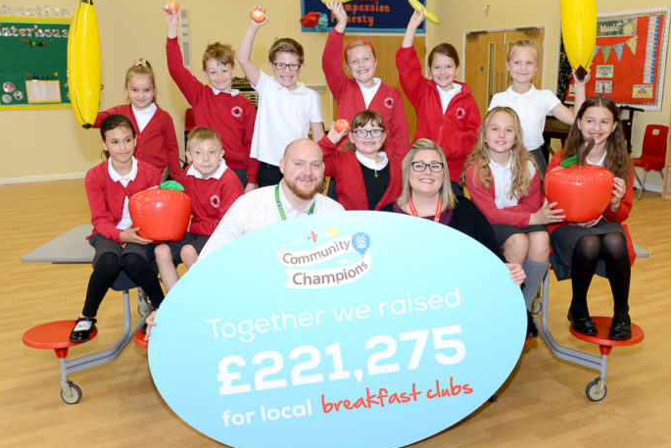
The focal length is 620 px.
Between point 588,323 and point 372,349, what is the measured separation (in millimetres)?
1058

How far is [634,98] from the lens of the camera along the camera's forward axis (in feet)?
23.8

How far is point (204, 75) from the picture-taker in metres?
9.11

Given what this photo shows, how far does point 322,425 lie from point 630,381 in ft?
4.86

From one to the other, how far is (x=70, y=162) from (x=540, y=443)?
7888 mm

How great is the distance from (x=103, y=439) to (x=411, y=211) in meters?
1.48

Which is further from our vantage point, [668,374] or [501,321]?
[668,374]

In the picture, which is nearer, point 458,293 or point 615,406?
point 458,293

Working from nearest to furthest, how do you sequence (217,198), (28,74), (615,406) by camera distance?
(615,406)
(217,198)
(28,74)

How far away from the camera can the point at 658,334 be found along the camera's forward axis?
126 inches

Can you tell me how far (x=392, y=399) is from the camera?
214cm

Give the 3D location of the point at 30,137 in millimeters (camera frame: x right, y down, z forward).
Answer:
(-4045, -1146, 8323)

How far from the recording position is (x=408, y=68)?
11.4ft

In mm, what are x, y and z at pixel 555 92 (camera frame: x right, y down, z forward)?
(2942, -1752, 8208)

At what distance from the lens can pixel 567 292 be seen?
394 cm

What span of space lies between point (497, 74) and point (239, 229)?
25.3 feet

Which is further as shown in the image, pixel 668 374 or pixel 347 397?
pixel 668 374

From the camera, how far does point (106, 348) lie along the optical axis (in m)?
3.23

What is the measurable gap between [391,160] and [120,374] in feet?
5.48

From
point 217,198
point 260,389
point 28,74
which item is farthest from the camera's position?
point 28,74

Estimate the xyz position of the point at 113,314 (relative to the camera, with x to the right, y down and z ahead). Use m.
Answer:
(-1.33, 0.54, 3.74)

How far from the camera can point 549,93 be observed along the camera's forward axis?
3.40m

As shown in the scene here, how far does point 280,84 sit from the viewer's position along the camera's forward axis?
348cm
